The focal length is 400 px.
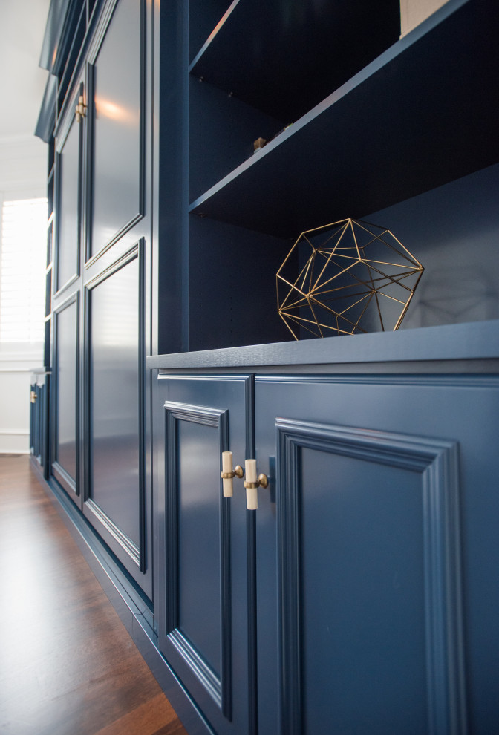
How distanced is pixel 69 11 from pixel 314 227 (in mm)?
1730

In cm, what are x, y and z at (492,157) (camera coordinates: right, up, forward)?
(42, 36, 69)

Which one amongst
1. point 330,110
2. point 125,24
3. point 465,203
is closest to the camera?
point 330,110

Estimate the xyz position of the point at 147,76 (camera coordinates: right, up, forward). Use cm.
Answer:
(-26, 73, 100)

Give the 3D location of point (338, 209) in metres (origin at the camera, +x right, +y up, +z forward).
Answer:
(0.21, 0.38, 0.95)

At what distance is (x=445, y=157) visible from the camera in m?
0.71

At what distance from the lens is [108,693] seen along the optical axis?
0.81 metres

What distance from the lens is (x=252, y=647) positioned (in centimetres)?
53

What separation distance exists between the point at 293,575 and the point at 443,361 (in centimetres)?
30

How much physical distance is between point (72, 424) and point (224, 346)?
1117 mm

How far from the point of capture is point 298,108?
3.56ft

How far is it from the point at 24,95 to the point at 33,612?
360 centimetres

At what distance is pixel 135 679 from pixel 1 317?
3761 millimetres

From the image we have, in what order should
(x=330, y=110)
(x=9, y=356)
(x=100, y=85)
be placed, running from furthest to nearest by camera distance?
(x=9, y=356), (x=100, y=85), (x=330, y=110)

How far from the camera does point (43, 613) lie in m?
1.10

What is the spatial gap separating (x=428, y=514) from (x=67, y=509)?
1.81m

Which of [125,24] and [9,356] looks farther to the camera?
[9,356]

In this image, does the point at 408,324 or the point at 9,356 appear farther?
the point at 9,356

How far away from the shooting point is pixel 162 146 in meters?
0.95

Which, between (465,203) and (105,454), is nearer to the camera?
(465,203)

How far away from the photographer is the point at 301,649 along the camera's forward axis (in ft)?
1.48

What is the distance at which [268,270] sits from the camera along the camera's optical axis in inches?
43.2

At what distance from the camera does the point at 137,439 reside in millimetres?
1077
